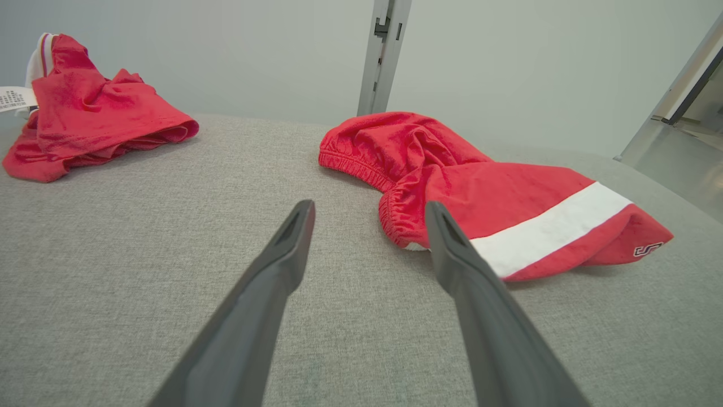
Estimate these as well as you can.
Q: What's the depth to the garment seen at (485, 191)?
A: The estimated depth of the garment seen at (485, 191) from the camera is 24.5 cm.
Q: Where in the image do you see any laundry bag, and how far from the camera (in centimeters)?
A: I'd need a view that shows the laundry bag, and this one doesn't.
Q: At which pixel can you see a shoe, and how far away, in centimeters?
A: This image doesn't seem to have a shoe in it.
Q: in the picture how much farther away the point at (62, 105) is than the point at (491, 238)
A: Compared with the point at (491, 238), the point at (62, 105) is farther from the lens by 3.8 cm.
